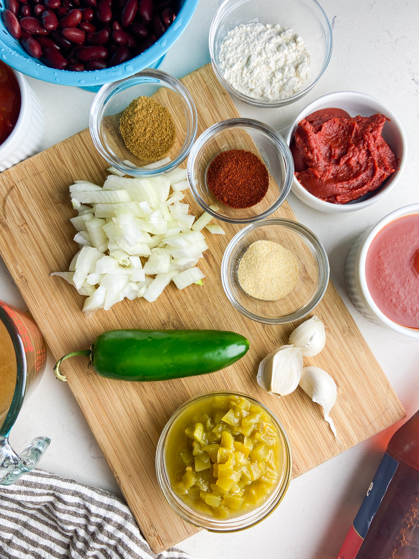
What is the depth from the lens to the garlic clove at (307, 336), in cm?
34.4
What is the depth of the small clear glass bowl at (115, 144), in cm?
35.1
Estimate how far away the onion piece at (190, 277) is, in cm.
34.7
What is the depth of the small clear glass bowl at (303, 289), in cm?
35.5
